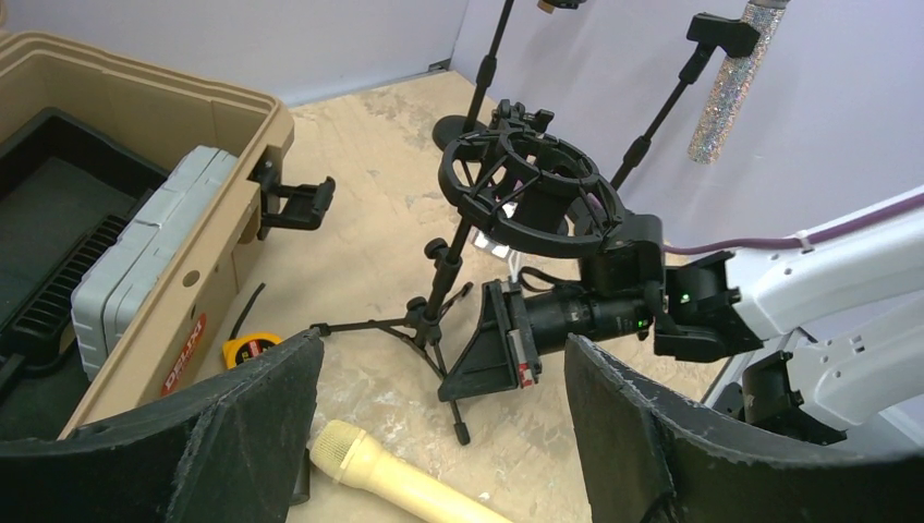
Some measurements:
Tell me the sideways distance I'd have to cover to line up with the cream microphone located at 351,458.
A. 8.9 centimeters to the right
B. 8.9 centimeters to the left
B
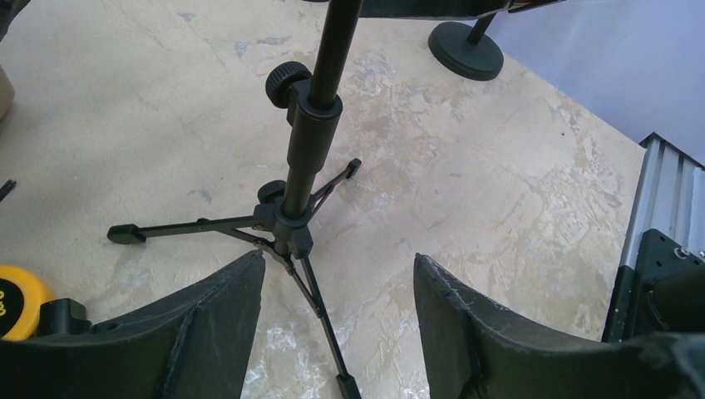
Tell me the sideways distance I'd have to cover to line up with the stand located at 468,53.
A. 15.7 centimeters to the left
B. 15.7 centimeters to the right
B
